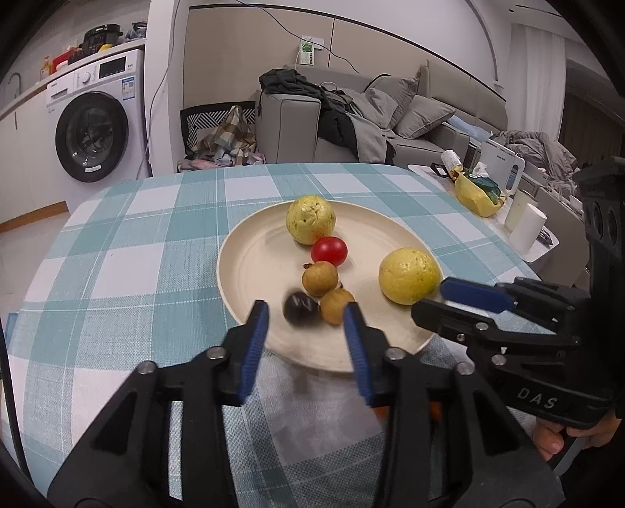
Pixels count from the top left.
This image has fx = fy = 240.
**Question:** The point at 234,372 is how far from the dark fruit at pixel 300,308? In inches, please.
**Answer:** 4.7 in

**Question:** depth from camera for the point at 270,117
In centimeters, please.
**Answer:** 123.8 cm

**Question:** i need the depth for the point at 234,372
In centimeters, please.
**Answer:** 7.1 cm

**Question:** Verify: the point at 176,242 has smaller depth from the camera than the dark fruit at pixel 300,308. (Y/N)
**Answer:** N

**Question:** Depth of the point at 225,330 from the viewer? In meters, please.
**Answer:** 0.188 m

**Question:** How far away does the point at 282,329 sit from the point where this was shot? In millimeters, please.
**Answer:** 193 mm

